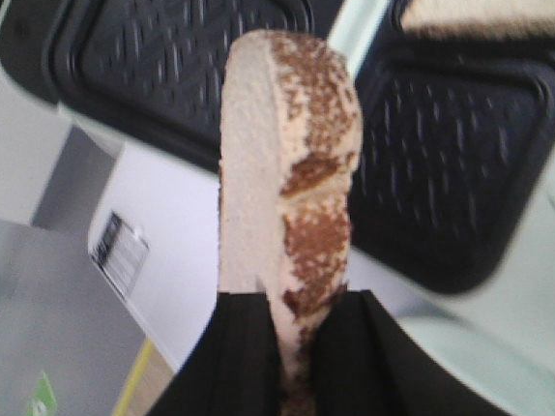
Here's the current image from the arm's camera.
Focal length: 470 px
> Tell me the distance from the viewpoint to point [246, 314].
Depth: 97 millimeters.
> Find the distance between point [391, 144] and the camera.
It's 279 millimeters away.
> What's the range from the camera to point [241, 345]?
88 millimeters.
